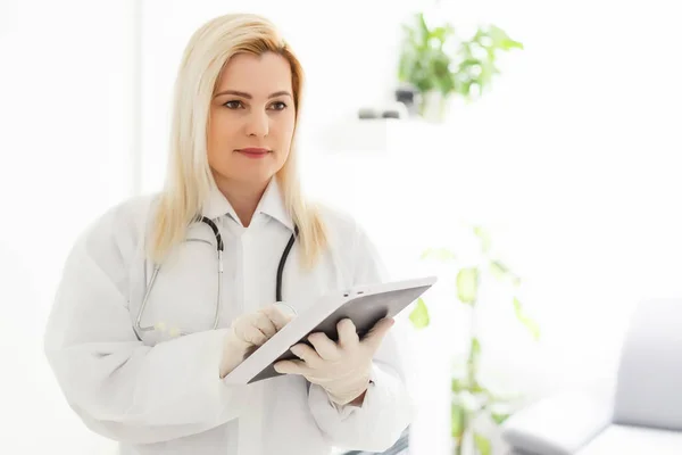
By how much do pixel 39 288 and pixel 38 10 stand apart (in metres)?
0.54

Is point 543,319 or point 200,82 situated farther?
point 543,319

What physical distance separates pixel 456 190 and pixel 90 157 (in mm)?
1793

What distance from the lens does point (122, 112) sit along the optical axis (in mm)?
1538

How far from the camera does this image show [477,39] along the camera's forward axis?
2.76 metres

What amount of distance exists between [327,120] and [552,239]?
1205mm

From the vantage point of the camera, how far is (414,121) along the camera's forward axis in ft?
8.13

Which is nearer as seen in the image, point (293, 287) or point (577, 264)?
point (293, 287)

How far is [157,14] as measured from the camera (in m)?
1.59

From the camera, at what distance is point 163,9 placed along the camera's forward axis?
160cm

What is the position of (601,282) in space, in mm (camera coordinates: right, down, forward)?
(1070, 226, 2898)

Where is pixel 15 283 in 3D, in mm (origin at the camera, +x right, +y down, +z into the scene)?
(-615, 106, 1335)

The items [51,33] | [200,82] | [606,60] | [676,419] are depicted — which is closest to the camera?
[200,82]

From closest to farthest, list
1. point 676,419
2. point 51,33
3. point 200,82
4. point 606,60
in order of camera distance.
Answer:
point 200,82, point 51,33, point 676,419, point 606,60

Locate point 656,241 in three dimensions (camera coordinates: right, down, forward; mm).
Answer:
(1253, 56, 2807)

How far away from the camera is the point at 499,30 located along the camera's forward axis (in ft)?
9.14

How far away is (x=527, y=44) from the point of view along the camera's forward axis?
3023 mm

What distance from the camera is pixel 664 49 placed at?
2775 mm

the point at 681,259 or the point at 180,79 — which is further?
the point at 681,259

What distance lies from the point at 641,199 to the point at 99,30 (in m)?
2.21

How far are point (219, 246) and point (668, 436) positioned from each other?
76.7 inches

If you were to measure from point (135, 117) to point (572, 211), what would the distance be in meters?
1.99

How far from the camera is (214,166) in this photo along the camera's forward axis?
1.12 metres
